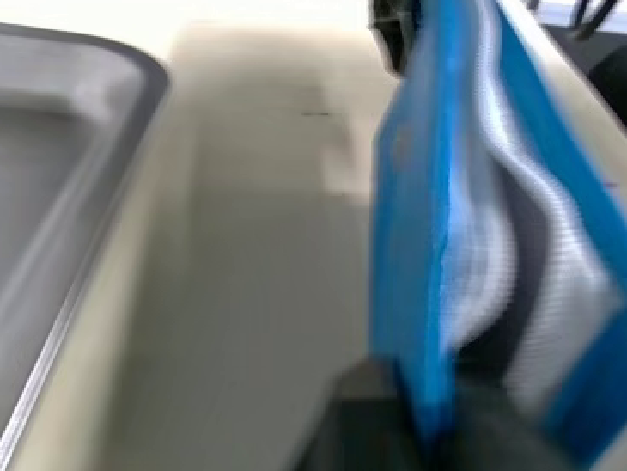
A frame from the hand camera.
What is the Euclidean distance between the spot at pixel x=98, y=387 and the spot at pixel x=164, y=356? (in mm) 19mm
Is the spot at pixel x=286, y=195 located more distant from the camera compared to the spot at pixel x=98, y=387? yes
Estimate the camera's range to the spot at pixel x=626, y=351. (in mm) 83mm
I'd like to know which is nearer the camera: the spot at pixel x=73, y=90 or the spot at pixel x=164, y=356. the spot at pixel x=164, y=356
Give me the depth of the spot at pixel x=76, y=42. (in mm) 283mm
